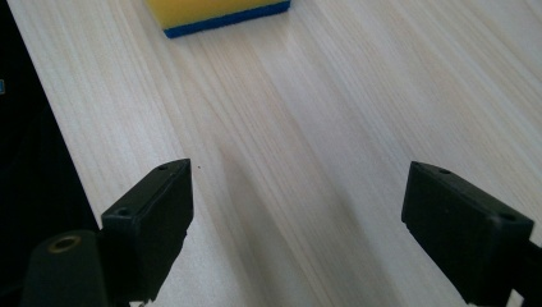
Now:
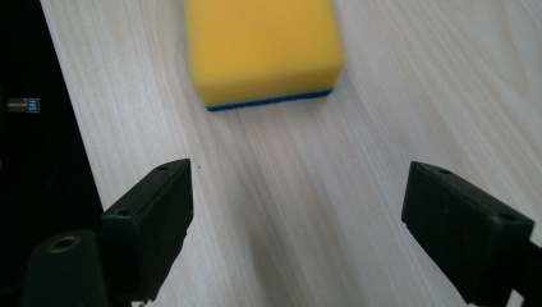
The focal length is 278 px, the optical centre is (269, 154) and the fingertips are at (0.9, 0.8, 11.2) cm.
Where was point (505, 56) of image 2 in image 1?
out of view
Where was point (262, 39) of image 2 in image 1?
out of view
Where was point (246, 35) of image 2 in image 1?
out of view
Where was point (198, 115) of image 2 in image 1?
[158, 44]
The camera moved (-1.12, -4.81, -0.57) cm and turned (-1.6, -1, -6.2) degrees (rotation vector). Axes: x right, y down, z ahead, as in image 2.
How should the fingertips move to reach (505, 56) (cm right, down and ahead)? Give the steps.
Match in image 1: out of view, so can't triangulate
Estimated depth ≈ 15.9 cm
Right of the camera = (x - centre x) × depth / focal length = (505 - 269) × 15.9 / 278 = 13.5 cm
Down from the camera = (y - centre y) × depth / focal length = (56 - 154) × 15.9 / 278 = -5.6 cm
From the fingertips = (right, down, depth) - fingertips = (13.5, -5.6, 15.9) - (0.9, 0.8, 11.2) = (12.6, -6.4, 4.7) cm
Between the fingers? no
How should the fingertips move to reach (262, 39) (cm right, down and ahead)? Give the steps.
Match in image 1: out of view, so can't triangulate
Estimated depth ≈ 12.4 cm
Right of the camera = (x - centre x) × depth / focal length = (262 - 269) × 12.4 / 278 = -0.3 cm
Down from the camera = (y - centre y) × depth / focal length = (39 - 154) × 12.4 / 278 = -5.1 cm
From the fingertips = (right, down, depth) - fingertips = (-0.3, -5.1, 12.4) - (0.9, 0.8, 11.2) = (-1.2, -5.9, 1.2) cm
Between the fingers? no
